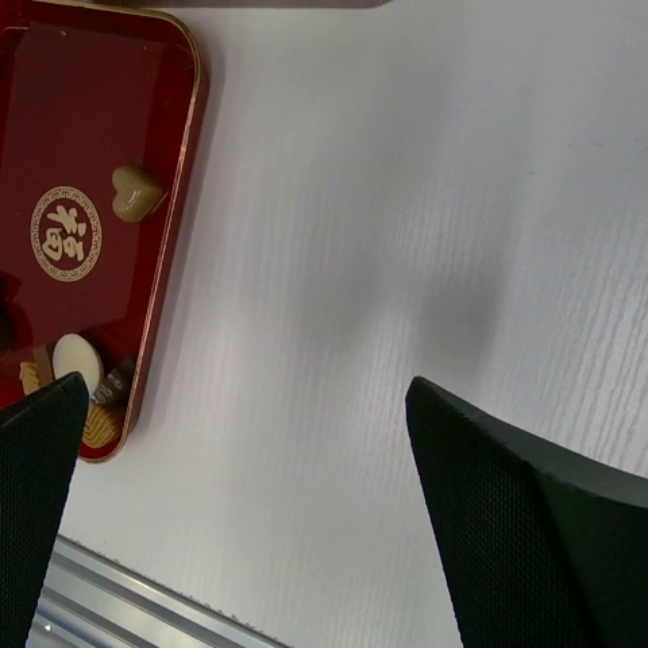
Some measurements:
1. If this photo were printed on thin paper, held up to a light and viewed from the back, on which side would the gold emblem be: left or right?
right
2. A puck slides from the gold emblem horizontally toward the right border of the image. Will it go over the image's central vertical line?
yes
